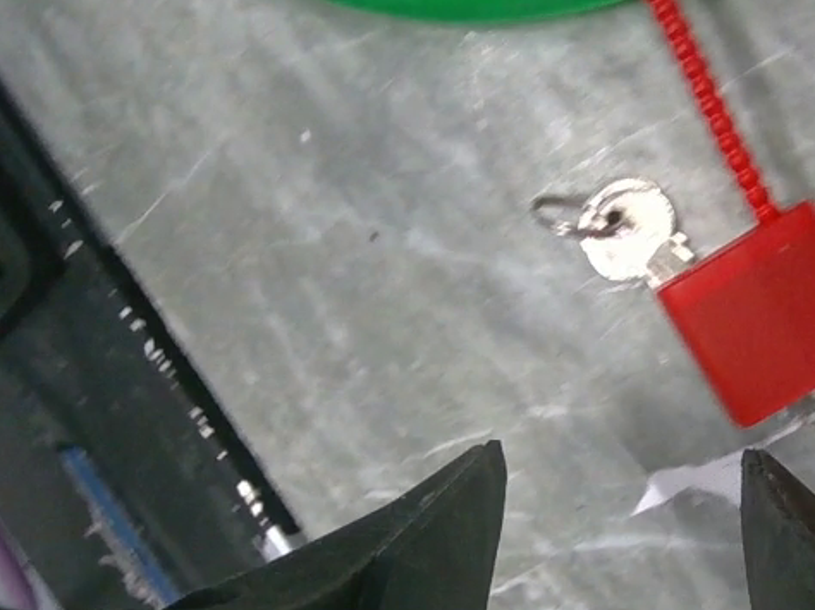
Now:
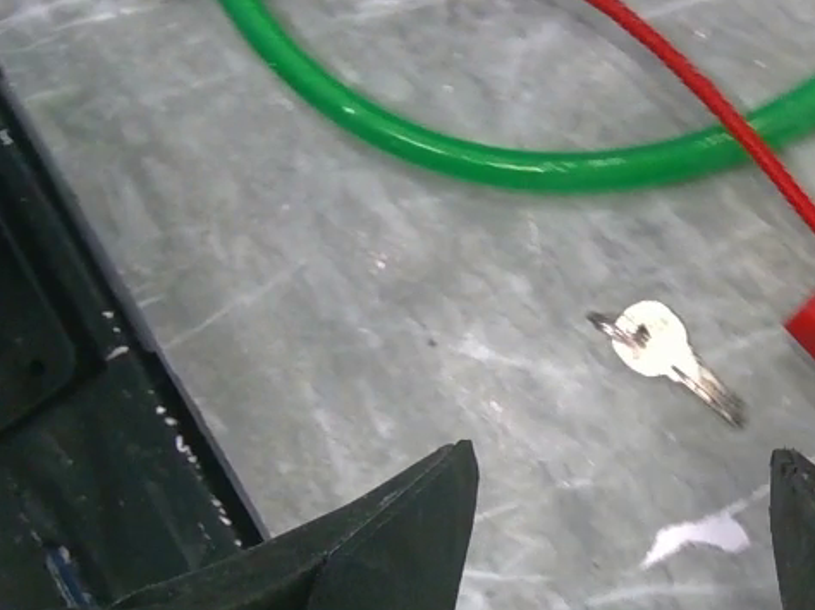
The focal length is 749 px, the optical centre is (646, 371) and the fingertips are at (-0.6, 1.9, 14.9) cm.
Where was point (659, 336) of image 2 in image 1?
[639, 225]
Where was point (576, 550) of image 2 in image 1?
[558, 488]
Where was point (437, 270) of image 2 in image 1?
[367, 141]
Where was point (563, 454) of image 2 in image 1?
[533, 375]
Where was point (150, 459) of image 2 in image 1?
[130, 364]
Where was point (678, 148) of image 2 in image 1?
out of view
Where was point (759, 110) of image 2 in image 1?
out of view
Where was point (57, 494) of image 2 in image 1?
[58, 397]
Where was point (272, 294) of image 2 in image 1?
[202, 178]
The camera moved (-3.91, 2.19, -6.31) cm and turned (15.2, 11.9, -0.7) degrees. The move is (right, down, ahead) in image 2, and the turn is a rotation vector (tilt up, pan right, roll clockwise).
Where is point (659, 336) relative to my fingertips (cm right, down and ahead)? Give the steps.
Match in image 1: (639, 225)
Lens distortion: small
With the camera's turn undone = (639, 225) rotated by (-15.2, -11.9, 0.7) degrees = (482, 424)
Shift in x = 482 - 659 = -177 px
Pixels from centre = 482 - 646 = -164 px
Depth = (focal length * move right - pixels from centre * move ahead) / shift = (749 * (-3.91) - (-164) * (-6.31)) / (-177) = (-2928.59 - 1034.84) / (-177) = -3963.43 / (-177) = 22.4 cm
Right of the camera = (x - centre x) * depth / focal length = (659 - 646) * 22.4 / 749 = 0.4 cm
Down from the camera = (y - centre y) * depth / focal length = (336 - 371) * 22.4 / 749 = -1.0 cm
Offset = (right, down, depth) - fingertips = (0.4, -1.0, 22.4) - (-0.6, 1.9, 14.9) = (1.0, -2.9, 7.5) cm
Is that point where the fingertips would close? no
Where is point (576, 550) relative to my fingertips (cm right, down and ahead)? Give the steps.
Match in image 1: (558, 488)
Lens distortion: small
With the camera's turn undone = (558, 488) rotated by (-15.2, -11.9, 0.7) degrees = (375, 716)
Shift in x = 375 - 576 = -201 px
Pixels from centre = 375 - 646 = -271 px
Depth = (focal length * move right - pixels from centre * move ahead) / shift = (749 * (-3.91) - (-271) * (-6.31)) / (-201) = (-2928.59 - 1710.01) / (-201) = -4638.6 / (-201) = 23.1 cm
Right of the camera = (x - centre x) * depth / focal length = (576 - 646) * 23.1 / 749 = -2.2 cm
Down from the camera = (y - centre y) * depth / focal length = (550 - 371) * 23.1 / 749 = 5.5 cm
Offset = (right, down, depth) - fingertips = (-2.2, 5.5, 23.1) - (-0.6, 1.9, 14.9) = (-1.6, 3.6, 8.2) cm
Is that point where the fingertips would close? no
